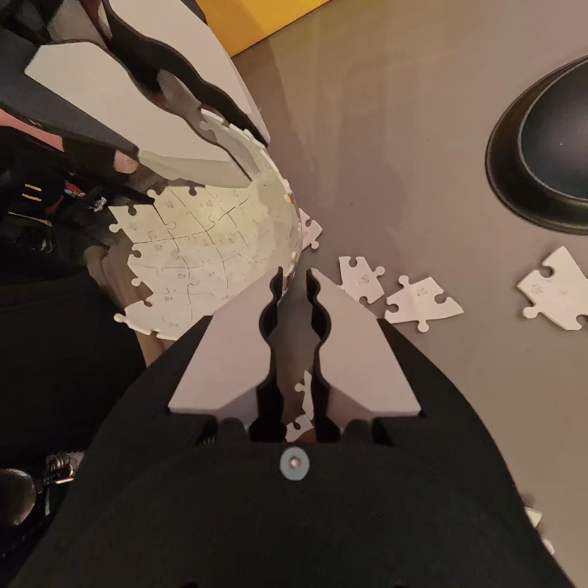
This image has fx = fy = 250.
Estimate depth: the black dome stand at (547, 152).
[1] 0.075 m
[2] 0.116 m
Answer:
[2]
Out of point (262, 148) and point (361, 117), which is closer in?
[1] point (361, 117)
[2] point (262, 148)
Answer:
[2]
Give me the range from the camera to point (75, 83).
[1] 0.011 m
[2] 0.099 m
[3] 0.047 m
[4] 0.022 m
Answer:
[2]
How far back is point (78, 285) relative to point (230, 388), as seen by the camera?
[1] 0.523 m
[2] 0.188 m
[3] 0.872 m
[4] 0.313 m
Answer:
[2]
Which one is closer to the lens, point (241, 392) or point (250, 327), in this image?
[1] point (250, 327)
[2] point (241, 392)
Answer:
[2]
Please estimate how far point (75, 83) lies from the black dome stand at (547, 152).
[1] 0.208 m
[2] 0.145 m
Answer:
[1]
